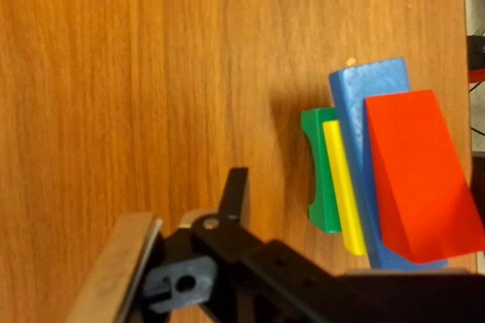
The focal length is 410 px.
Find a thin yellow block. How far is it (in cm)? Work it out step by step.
Pixel: (345, 184)
Endpoints: (328, 120), (357, 255)
Size in the image = sqrt((357 - 328)^2 + (255 - 120)^2) = 138 px
Actual size: about 6.3 cm
Depth = focal length * actual size / size in the image = 410 * 6.3 / 138 = 18.7 cm
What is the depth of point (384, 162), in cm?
15.5
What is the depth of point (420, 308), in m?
0.085
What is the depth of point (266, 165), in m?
0.219
